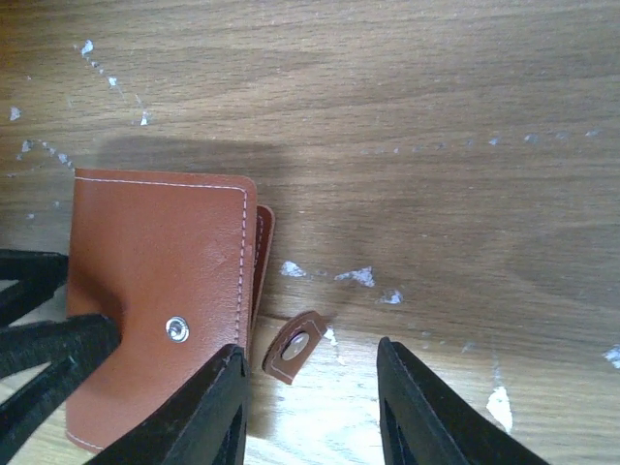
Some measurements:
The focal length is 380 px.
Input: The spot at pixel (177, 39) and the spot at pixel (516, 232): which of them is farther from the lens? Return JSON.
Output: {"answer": "spot at pixel (177, 39)"}
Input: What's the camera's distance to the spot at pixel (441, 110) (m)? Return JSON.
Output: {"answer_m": 0.119}
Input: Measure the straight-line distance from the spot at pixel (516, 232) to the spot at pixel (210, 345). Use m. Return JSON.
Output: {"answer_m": 0.103}
